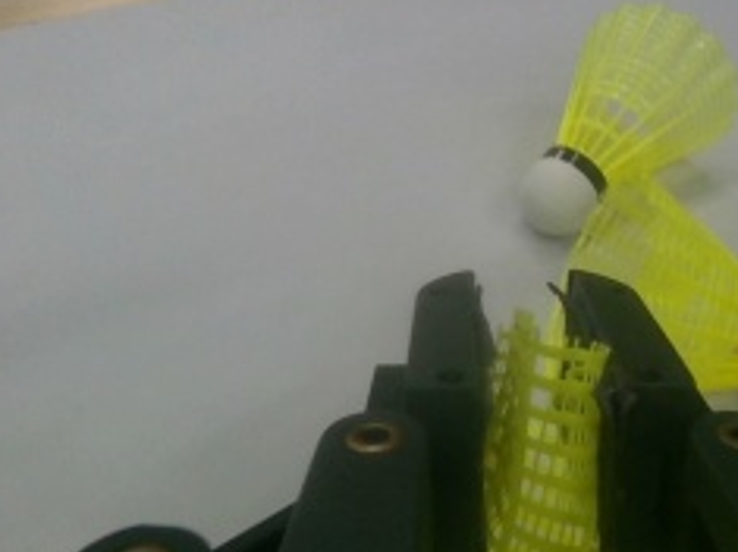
(1) Depth comparison between the spot at pixel 168,512 and the spot at pixel 146,315: which is farther?
Solution: The spot at pixel 146,315.
(2) Which is at less depth: the spot at pixel 281,475 or the spot at pixel 582,139?
Solution: The spot at pixel 281,475.
(3) Depth of the spot at pixel 48,493 from the viewer in centimeters?
Solution: 18.0cm.
(4) For this image, is the spot at pixel 142,158 less than 10cm away from the camera? Return a boolean.
Solution: False
(5) Is the spot at pixel 522,67 out past 40cm from the camera? Return a boolean.
Solution: False
(6) What is the distance between the spot at pixel 522,67 and the spot at pixel 281,475, measured point to point in centimeters?
Solution: 22.8cm.
(7) need distance the spot at pixel 168,512 to the spot at pixel 48,493
Answer in centimeters.
Solution: 3.1cm.
